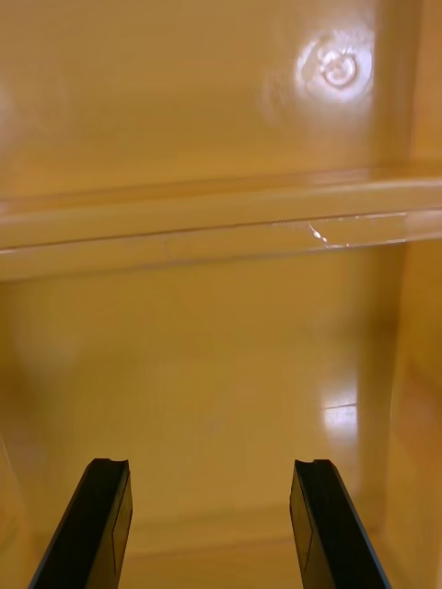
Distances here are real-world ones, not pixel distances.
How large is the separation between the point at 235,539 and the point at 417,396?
20.1 centimetres

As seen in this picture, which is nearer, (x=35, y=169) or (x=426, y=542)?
(x=35, y=169)

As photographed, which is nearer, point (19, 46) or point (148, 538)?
point (19, 46)

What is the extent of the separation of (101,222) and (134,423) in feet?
0.560

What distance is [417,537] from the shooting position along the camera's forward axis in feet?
0.912

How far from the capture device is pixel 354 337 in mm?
265

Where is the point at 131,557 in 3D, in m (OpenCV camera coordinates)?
(-0.072, 0.231, 0.316)

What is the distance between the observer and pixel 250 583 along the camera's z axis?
11.77 inches

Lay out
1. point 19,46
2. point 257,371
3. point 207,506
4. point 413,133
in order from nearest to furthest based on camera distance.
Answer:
point 19,46, point 413,133, point 257,371, point 207,506

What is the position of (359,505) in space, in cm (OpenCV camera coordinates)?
(12.9, 18.6, 31.7)

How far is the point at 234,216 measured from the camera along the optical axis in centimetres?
16.9

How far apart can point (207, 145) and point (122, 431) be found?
0.697 ft

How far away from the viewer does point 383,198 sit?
171 mm

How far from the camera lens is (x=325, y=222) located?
6.80 inches

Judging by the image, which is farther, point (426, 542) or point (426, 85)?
point (426, 542)

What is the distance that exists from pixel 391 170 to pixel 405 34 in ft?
0.263

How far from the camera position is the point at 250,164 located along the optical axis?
22.3 cm

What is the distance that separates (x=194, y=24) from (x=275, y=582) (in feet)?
1.338

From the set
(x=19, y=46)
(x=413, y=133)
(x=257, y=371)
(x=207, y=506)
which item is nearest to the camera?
(x=19, y=46)

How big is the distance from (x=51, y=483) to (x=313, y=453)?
21.2cm

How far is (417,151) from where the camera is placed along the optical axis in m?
0.226

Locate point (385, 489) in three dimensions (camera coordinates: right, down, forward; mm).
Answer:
(150, 170, 312)

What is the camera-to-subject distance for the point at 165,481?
11.56 inches
